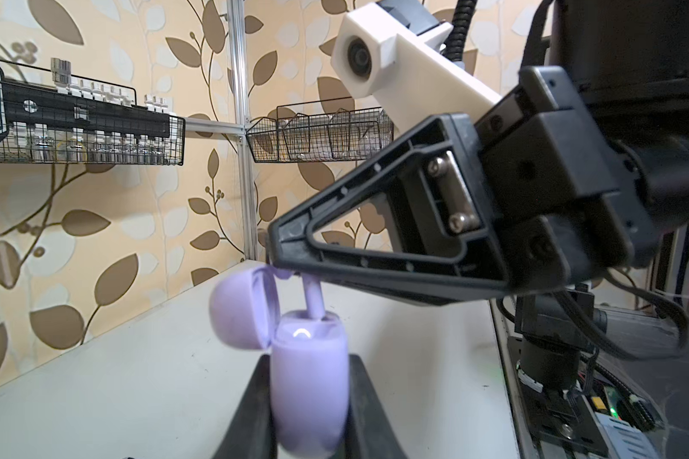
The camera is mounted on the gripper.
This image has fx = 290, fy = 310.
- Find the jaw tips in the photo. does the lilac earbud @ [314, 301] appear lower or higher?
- higher
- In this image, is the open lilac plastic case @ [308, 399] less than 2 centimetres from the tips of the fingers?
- nope
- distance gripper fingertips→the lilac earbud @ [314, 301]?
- 2.6 centimetres
